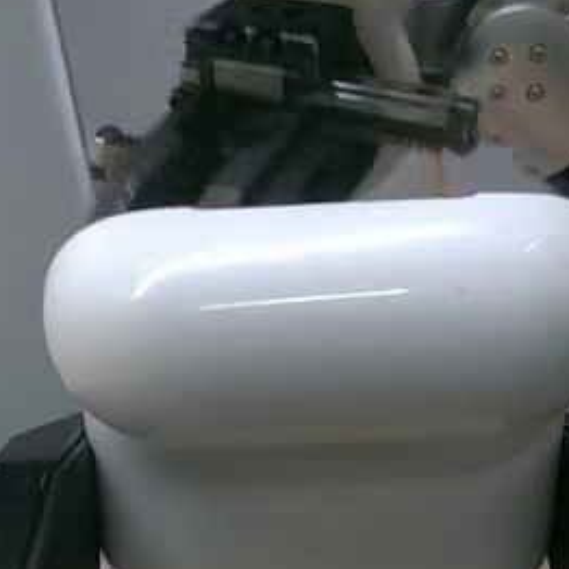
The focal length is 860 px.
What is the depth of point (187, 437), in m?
0.07
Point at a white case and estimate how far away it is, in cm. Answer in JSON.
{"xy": [324, 392], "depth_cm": 7.2}
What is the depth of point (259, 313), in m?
0.07
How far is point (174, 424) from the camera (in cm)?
7.4
